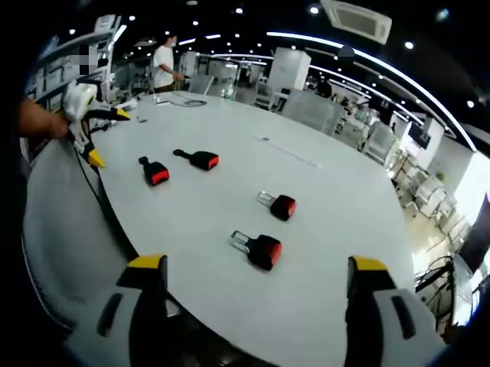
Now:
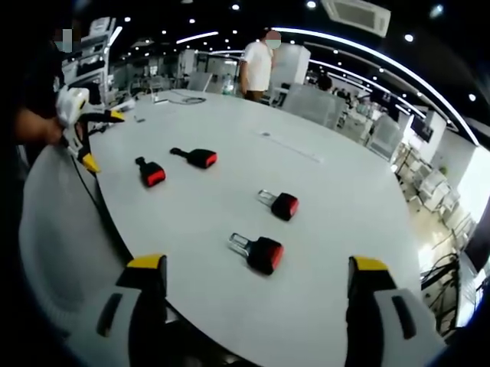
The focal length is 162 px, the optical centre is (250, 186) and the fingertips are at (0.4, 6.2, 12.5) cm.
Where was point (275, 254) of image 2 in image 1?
[274, 251]
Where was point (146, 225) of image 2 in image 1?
[150, 223]
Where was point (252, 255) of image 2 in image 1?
[252, 252]
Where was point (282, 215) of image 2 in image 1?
[280, 215]
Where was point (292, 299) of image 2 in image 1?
[291, 295]
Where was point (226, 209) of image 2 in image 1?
[227, 209]
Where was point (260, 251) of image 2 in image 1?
[260, 248]
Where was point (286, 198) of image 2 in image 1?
[285, 199]
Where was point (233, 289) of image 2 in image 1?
[235, 284]
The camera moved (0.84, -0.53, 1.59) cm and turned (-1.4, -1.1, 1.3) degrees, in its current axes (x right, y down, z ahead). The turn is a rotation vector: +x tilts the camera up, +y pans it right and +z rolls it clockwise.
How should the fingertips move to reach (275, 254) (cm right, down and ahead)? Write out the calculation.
Match in image 1: (274, 251)
Lens distortion: small
Without the rotation = (274, 251) rotated by (1.4, 1.1, -1.3) degrees = (278, 246)
Shift in y = 246 - 254 = -8 px, too small to triangulate
Estimated depth ≈ 22.6 cm
Right of the camera ≈ 3.7 cm
Down from the camera ≈ 10.2 cm
Offset = (right, down, depth) - fingertips = (3.7, 10.2, 22.6) - (0.4, 6.2, 12.5) = (3.3, 4.0, 10.1) cm
If I closed now, would that point be between the fingertips? no
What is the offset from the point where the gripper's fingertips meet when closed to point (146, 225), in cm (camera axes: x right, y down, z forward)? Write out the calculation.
Match in image 1: (150, 223)
Lens distortion: too large to triangulate
Estimated depth ≈ 24.7 cm
Right of the camera ≈ -19.0 cm
Down from the camera ≈ 7.3 cm
Offset = (right, down, depth) - fingertips = (-19.0, 7.3, 24.7) - (0.4, 6.2, 12.5) = (-19.4, 1.1, 12.2) cm
If I closed now, would that point be between the fingertips? no
